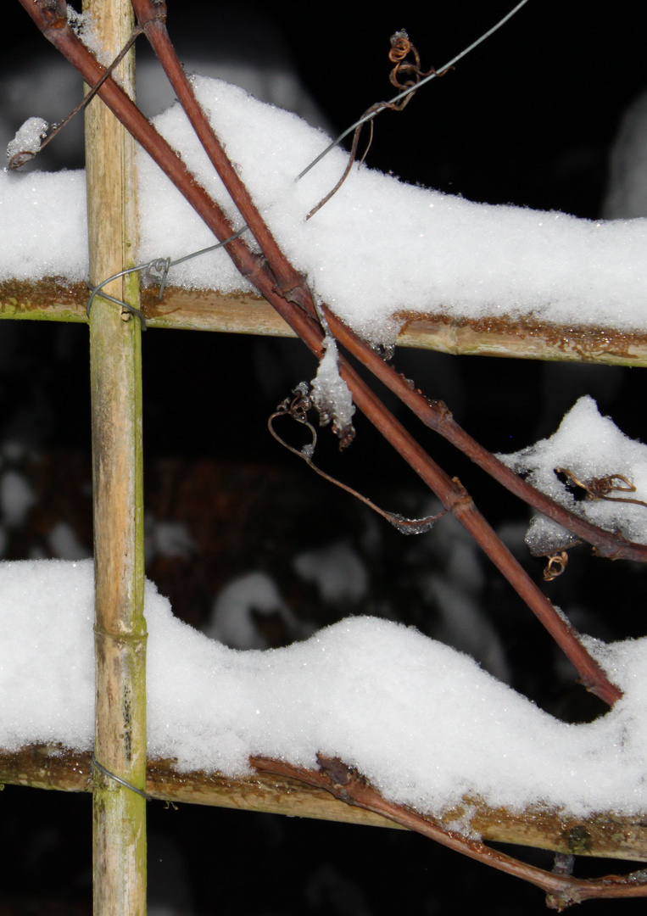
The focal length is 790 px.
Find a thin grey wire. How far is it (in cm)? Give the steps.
Location: (151, 270)
Endpoints: (86, 310), (248, 226)
Size in the image = sqrt((248 - 86)^2 + (310 - 226)^2) = 182 px
Real size ≈ 7.5 cm
Distance = focal length * real size / size in the image = 790 * 7.5 / 182 = 32.6 cm
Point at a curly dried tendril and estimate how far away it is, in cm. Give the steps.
Location: (308, 449)
Endpoints: (279, 405), (423, 533)
Size in the image = sqrt((423 - 279)^2 + (533 - 405)^2) = 193 px
Real size ≈ 7.7 cm
Distance = focal length * real size / size in the image = 790 * 7.7 / 193 = 31.5 cm
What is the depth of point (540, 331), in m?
0.318
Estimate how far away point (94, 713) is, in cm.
35.3
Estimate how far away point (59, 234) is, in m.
0.344
